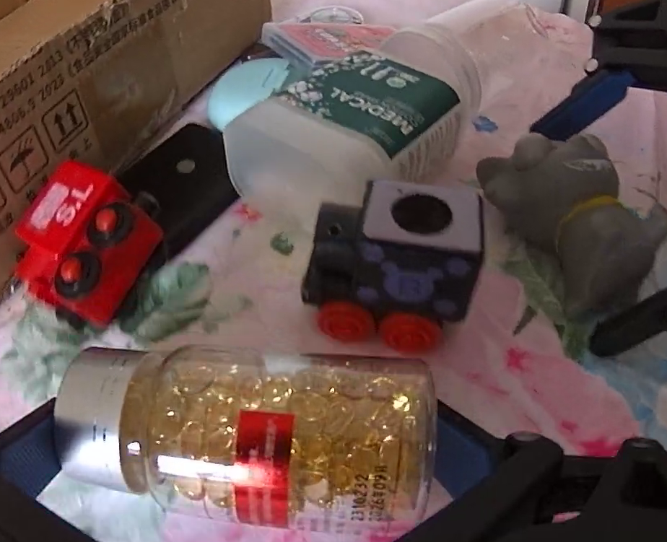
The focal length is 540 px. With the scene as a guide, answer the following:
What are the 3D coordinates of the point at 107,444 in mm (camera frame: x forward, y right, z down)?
(112, -51, 40)

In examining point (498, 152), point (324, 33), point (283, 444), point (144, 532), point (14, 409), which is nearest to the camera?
point (283, 444)

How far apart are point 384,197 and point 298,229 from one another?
6.4 centimetres

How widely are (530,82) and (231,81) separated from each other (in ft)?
0.55

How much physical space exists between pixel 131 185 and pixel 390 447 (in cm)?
15.5

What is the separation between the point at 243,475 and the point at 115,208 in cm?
10.4

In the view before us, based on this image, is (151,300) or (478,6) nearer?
(151,300)

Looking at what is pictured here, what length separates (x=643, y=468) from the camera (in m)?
0.08

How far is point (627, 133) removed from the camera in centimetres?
25.3

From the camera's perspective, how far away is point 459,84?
0.21m

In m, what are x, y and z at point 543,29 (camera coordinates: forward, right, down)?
(0.329, 0.152, -0.165)

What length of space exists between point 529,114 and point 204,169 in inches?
6.63

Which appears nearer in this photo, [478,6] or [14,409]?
[14,409]

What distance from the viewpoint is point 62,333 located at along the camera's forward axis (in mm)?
176

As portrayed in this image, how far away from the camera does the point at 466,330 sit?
7.10 inches

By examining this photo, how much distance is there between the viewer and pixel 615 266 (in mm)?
160

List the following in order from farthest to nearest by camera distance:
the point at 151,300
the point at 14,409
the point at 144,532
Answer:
the point at 151,300 > the point at 14,409 > the point at 144,532

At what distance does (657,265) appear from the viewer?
0.646ft

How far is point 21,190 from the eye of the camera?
0.574 ft

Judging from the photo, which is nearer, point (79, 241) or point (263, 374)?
point (263, 374)

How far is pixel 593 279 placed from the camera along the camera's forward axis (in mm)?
163

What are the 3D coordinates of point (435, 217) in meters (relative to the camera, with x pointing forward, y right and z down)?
(0.147, 0.028, -0.015)

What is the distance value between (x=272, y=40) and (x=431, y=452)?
0.22m
